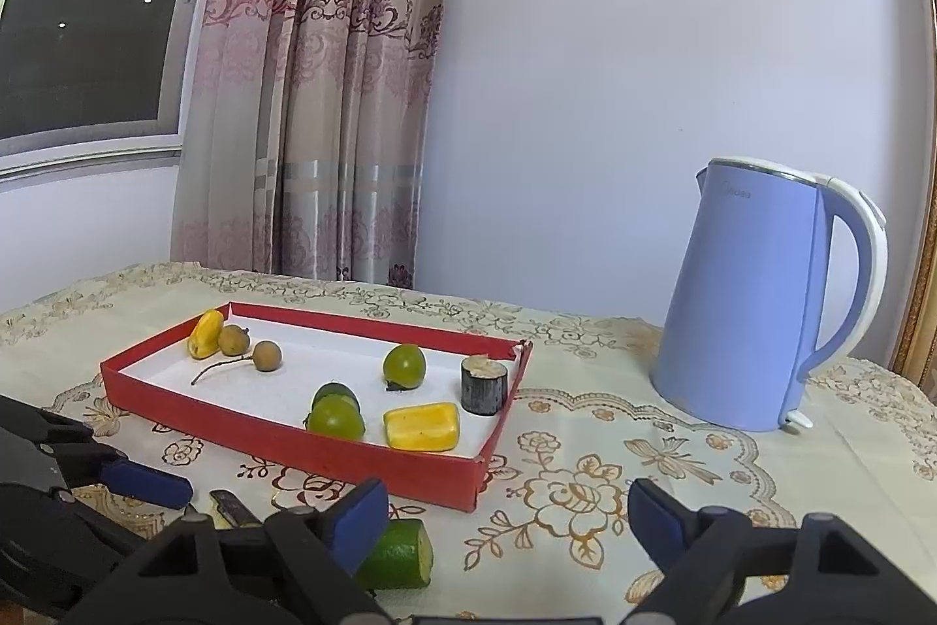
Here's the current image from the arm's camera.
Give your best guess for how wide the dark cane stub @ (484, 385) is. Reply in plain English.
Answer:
A gripper closing on the dark cane stub @ (484, 385) needs an opening of about 35 mm.
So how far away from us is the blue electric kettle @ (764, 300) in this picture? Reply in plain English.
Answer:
The estimated depth of the blue electric kettle @ (764, 300) from the camera is 364 mm.
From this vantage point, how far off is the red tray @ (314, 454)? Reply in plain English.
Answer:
The camera depth at the red tray @ (314, 454) is 263 mm.
